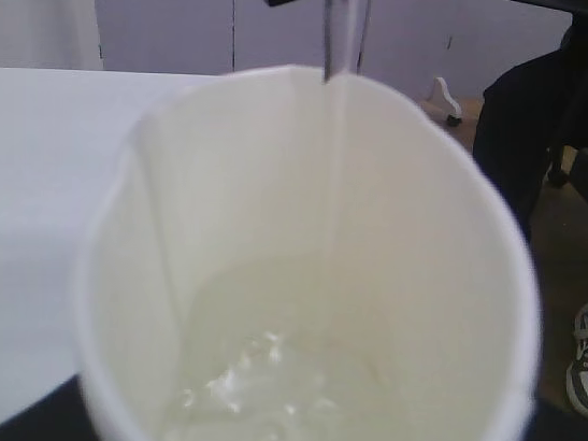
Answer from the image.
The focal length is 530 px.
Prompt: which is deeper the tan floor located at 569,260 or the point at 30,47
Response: Looks like the tan floor located at 569,260.

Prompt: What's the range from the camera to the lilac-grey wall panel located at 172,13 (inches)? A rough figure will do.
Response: Its depth is about 55 in.

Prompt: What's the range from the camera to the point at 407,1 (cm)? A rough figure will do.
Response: Maybe 165 cm.

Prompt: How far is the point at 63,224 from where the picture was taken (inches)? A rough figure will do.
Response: Roughly 11 in from the viewpoint.

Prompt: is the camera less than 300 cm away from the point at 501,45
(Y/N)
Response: Y

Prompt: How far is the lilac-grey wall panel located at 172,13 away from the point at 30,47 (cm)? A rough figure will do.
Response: Around 45 cm, point to point.

